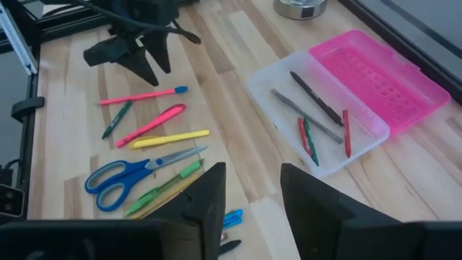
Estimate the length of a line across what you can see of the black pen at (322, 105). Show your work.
True span ≈ 14.2 cm
Endpoints: (290, 72), (343, 126)
Span in the image = √((343 − 290)² + (126 − 72)²) = 76 px
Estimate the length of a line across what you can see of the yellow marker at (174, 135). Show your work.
True span ≈ 13.6 cm
Endpoints: (129, 144), (208, 130)
Span in the image = √((208 − 129)² + (144 − 130)²) = 80 px
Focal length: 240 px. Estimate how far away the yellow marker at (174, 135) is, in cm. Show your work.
Depth = focal length × true span / span in the image = 240 × 13.6 / 80 = 40.8 cm
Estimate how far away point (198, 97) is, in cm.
45.0
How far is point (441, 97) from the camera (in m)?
0.384
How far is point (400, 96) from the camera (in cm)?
41.4
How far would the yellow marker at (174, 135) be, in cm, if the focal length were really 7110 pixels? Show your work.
Depth = focal length × true span / span in the image = 7110 × 13.6 / 80 = 1208.7 cm
